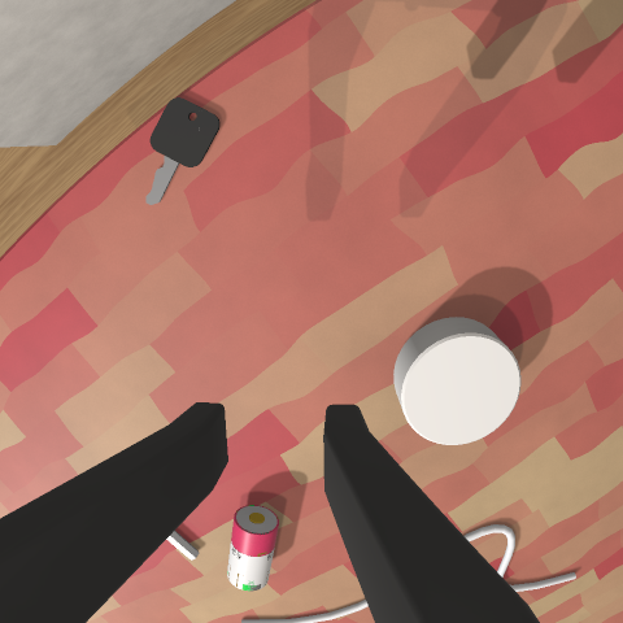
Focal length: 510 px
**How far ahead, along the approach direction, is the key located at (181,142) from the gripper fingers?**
Approx. 87 millimeters

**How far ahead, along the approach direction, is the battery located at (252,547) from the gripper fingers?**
Approx. 104 millimeters

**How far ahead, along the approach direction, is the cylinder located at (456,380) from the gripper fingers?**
Approx. 93 millimeters

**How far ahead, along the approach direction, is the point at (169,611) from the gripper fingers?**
Approx. 142 millimeters

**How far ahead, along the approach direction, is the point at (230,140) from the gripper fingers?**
Approx. 92 millimeters

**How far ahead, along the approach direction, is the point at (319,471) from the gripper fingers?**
Approx. 126 millimeters

